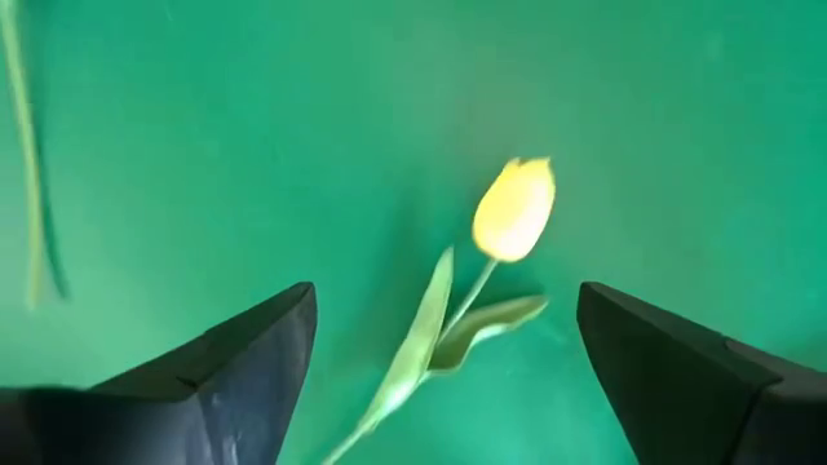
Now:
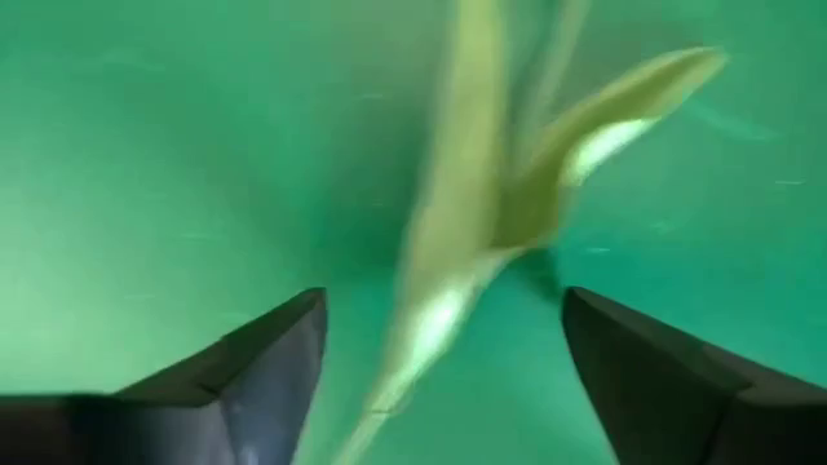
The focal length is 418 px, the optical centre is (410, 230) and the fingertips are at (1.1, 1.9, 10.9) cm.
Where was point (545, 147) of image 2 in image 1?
[462, 328]
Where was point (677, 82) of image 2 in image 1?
[529, 310]
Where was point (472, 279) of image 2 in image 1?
[416, 378]
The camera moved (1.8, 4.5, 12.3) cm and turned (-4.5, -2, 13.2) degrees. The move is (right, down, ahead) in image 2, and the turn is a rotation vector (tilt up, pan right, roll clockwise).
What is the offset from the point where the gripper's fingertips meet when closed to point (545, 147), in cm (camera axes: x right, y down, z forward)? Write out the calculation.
Match in image 1: (462, 328)
Lens distortion: small
Corrected for the turn = (462, 328) rotated by (4.5, 2, -13.2) degrees = (493, 279)
Shift in y = 279 - 147 = 132 px
Pixels from centre = 279 - 230 = 49 px
Depth = (focal length * move down - pixels from centre * move ahead) / shift = (418 * 4.5 - 49 * 12.3) / 132 = (1881 - 602.7) / 132 = 1278.3 / 132 = 9.7 cm
Right of the camera = (x - centre x) * depth / focal length = (545 - 410) * 9.7 / 418 = 3.1 cm
Down from the camera = (y - centre y) * depth / focal length = (147 - 230) * 9.7 / 418 = -1.9 cm
From the fingertips = (right, down, depth) - fingertips = (3.1, -1.9, 9.7) - (1.1, 1.9, 10.9) = (2.0, -3.8, -1.2) cm
Between the fingers? no
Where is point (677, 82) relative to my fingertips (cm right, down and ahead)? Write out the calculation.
Match in image 1: (529, 310)
Lens distortion: small
Corrected for the turn = (529, 310) rotated by (4.5, 2, -13.2) degrees = (555, 247)
Shift in y = 247 - 82 = 165 px
Pixels from centre = 247 - 230 = 17 px
Depth = (focal length * move down - pixels from centre * move ahead) / shift = (418 * 4.5 - 17 * 12.3) / 165 = (1881 - 209.1) / 165 = 1671.9 / 165 = 10.1 cm
Right of the camera = (x - centre x) * depth / focal length = (677 - 410) * 10.1 / 418 = 6.5 cm
Down from the camera = (y - centre y) * depth / focal length = (82 - 230) * 10.1 / 418 = -3.6 cm
From the fingertips = (right, down, depth) - fingertips = (6.5, -3.6, 10.1) - (1.1, 1.9, 10.9) = (5.4, -5.5, -0.8) cm
Between the fingers? no
